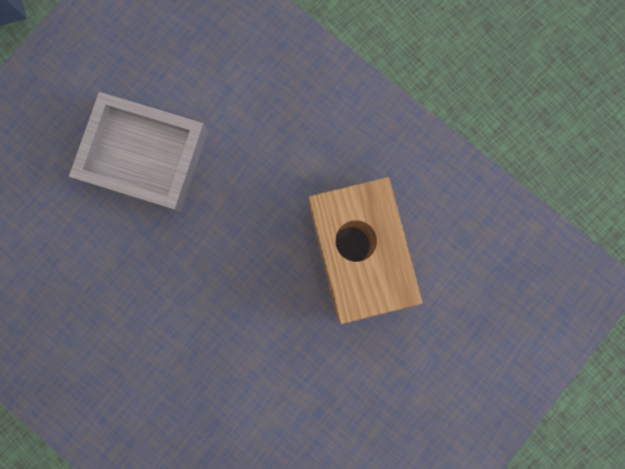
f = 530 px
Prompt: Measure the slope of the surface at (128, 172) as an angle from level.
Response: Around 0°

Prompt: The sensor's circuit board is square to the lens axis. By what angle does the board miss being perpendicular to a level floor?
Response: Around 85°

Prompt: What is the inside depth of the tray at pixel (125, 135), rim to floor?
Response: Around 1.0 centimeters

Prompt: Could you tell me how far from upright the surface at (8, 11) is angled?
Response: Around 0°

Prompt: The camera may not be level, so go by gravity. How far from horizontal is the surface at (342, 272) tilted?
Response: Around 0°

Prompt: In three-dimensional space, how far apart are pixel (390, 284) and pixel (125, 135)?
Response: Around 21.3 centimeters

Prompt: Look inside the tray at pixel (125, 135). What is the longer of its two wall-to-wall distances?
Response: Around 6.2 centimeters

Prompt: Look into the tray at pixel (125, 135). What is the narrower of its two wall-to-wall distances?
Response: Around 4.8 centimeters

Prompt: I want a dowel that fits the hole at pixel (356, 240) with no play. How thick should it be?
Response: Around 2.6 centimeters

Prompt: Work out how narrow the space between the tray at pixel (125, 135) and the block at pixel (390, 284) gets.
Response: Around 8.6 centimeters

